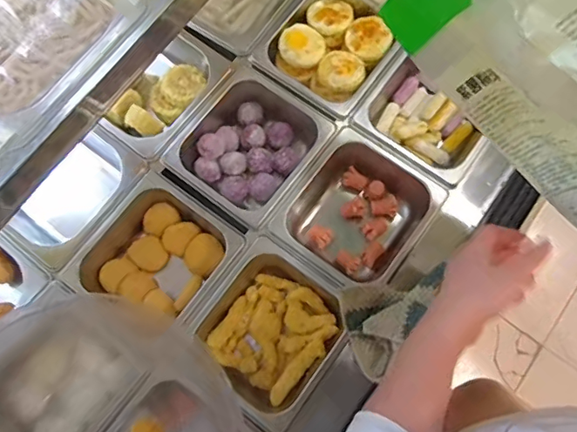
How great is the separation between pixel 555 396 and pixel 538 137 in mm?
1088

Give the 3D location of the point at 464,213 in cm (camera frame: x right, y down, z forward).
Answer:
(21.3, -0.3, 61.8)

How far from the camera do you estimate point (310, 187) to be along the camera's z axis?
0.68 meters

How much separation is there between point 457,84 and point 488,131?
5.4 cm

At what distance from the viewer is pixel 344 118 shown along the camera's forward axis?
0.65 m

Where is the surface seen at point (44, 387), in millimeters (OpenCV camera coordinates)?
(-291, 204, 610)

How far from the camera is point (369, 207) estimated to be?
675mm

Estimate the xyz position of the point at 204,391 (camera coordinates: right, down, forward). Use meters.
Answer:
(-0.091, 0.190, 0.555)

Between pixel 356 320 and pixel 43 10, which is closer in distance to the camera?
pixel 43 10

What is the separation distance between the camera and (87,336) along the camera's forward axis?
59.4 centimetres

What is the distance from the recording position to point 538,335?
1.30 m

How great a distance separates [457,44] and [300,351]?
37.3cm

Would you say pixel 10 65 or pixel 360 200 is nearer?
pixel 10 65

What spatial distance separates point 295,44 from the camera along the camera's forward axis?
0.68 meters

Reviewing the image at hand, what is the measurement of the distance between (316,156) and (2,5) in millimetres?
362

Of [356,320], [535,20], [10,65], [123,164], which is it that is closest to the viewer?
[535,20]

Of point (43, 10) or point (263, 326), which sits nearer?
point (43, 10)

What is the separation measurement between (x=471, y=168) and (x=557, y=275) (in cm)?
83.9

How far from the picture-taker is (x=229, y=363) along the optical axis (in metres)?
0.61

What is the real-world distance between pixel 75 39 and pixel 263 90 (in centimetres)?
26.3

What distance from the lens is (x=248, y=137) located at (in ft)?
2.23

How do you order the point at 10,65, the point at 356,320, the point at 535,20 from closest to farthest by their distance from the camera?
the point at 535,20 < the point at 10,65 < the point at 356,320

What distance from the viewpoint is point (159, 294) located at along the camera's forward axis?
25.39 inches
